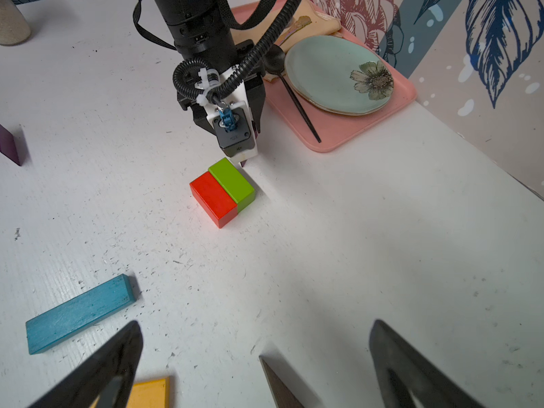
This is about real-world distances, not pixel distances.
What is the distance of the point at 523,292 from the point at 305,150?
32.8 centimetres

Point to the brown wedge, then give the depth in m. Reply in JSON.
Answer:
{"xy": [280, 385], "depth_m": 0.206}

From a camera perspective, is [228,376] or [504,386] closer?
[228,376]

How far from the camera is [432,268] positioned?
31.0cm

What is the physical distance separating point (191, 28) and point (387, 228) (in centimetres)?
31.9

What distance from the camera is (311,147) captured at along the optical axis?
0.358m

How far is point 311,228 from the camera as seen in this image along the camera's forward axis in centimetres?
30.7

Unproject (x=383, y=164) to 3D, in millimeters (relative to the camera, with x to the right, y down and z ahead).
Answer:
(173, -58, 372)

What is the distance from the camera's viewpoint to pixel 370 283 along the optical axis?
28.9 cm

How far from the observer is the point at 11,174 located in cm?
27.4

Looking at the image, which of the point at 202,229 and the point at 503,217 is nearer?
the point at 202,229

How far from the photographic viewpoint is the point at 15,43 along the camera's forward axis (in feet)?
1.209

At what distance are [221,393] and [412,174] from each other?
0.374m

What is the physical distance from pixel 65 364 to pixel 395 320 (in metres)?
0.347

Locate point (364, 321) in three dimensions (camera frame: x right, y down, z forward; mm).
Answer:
(103, 124, 268)

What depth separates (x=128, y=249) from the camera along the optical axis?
0.849 ft

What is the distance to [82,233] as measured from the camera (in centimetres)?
25.8

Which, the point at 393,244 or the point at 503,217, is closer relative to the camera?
the point at 393,244
